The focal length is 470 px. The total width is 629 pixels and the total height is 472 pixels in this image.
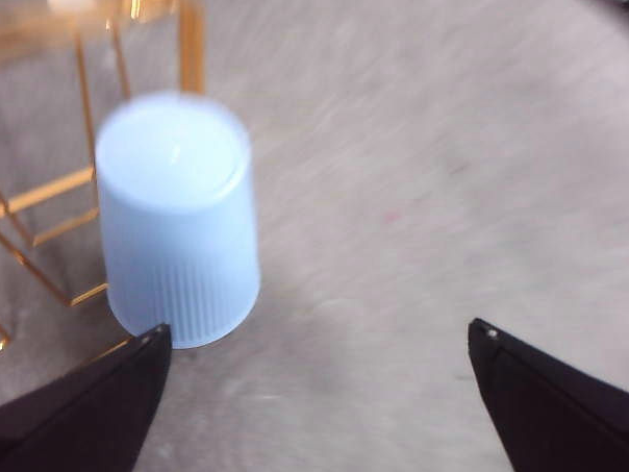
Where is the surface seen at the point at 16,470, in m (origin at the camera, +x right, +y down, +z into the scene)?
(-0.046, 0.036, 0.073)

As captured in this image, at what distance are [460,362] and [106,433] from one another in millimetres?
275

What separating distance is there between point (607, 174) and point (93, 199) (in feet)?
1.499

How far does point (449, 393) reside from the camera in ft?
1.033

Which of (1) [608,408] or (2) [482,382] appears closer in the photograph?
(1) [608,408]

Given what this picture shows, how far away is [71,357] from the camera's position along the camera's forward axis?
0.283m

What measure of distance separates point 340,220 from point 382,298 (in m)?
0.071

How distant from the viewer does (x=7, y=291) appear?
0.968 ft

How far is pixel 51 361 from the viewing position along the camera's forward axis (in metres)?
0.280

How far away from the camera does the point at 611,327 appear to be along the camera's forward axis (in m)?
0.368

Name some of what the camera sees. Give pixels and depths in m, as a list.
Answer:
- cup [179,214]: 0.177 m
- rack [64,185]: 0.337 m

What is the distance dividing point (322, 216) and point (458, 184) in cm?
13.1

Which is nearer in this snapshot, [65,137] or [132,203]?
[132,203]

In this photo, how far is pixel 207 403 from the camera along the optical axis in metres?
0.283

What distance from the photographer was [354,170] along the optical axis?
398 millimetres

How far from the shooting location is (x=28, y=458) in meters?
0.076

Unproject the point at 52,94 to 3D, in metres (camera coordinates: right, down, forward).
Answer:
(-0.204, -0.110, 0.374)

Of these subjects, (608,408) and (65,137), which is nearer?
(608,408)
